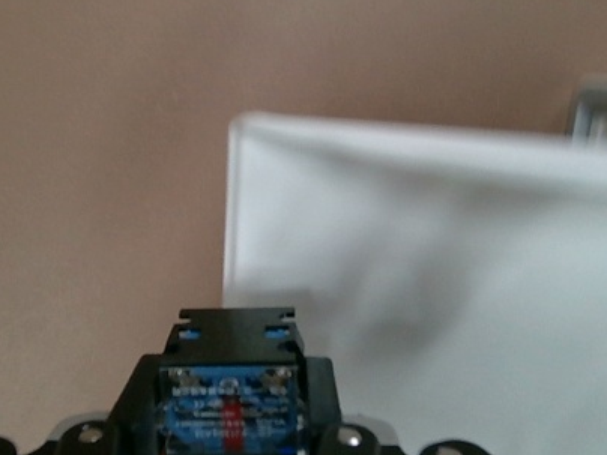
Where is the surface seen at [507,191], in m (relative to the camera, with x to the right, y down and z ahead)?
(0.067, -0.012, 0.194)

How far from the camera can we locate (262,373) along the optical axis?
0.458 feet

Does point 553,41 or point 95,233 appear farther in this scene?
point 95,233

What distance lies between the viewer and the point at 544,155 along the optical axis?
18.4 cm

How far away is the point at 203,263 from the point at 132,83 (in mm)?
117

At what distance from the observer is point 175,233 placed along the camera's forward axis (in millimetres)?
355

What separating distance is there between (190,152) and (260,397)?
0.222 metres

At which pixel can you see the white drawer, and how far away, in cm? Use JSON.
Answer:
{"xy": [513, 298], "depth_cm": 20.4}

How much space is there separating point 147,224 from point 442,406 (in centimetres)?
21.0

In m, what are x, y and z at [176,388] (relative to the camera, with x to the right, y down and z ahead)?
(-0.030, 0.038, 0.139)

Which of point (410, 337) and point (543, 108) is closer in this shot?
point (410, 337)

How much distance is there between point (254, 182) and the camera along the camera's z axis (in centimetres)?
21.1

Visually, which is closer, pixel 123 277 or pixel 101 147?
pixel 101 147

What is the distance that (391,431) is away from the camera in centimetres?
21.5

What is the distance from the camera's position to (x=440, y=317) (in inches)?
8.36

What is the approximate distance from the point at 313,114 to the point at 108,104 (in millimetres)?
119

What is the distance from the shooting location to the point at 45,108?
33.2 cm

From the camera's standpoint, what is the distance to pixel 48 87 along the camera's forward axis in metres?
0.328
